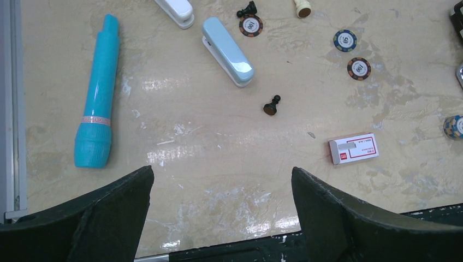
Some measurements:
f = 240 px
* **lateral correction for the black pawn at (271, 106):** right: 63 mm
* **the small box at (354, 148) left or right of hand:** right
* **fingertips to the black pawn at (271, 106) along approach axis:** 185 mm
* **axial distance tip to the small box:** 139 mm
